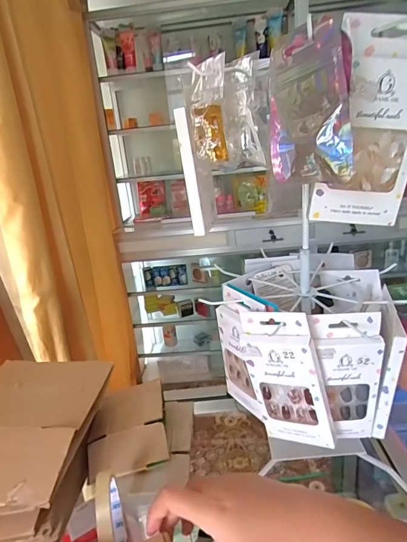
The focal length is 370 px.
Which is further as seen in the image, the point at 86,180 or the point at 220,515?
the point at 86,180

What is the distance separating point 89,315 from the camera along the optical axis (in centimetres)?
148.1

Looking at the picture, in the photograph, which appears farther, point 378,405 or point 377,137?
point 378,405

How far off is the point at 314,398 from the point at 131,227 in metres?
1.71

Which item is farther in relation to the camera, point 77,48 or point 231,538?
point 77,48

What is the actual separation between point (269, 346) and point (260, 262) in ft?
0.49

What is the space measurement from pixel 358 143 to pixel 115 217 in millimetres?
1736

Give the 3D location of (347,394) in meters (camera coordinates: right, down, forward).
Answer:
(0.142, 0.121, 0.366)

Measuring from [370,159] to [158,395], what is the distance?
0.41m

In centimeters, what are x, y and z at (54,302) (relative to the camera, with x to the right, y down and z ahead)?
(-47.0, 9.8, 117.2)

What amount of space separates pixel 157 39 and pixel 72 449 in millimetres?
1759

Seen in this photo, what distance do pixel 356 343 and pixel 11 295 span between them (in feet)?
3.48

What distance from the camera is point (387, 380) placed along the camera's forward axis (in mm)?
359

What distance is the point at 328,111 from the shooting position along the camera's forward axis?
231 millimetres

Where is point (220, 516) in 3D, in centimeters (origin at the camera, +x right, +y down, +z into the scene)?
(1.4, 19.4, 29.5)

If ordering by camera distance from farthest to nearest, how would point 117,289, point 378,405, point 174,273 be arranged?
point 174,273
point 117,289
point 378,405

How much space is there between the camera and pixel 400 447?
0.46 m

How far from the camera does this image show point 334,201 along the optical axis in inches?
11.83

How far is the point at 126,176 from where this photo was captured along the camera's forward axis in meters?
2.10

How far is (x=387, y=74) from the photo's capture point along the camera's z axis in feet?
0.85

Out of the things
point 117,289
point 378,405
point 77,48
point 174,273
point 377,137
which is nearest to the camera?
point 377,137

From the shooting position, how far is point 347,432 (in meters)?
0.38

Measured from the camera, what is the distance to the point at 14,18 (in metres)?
1.01
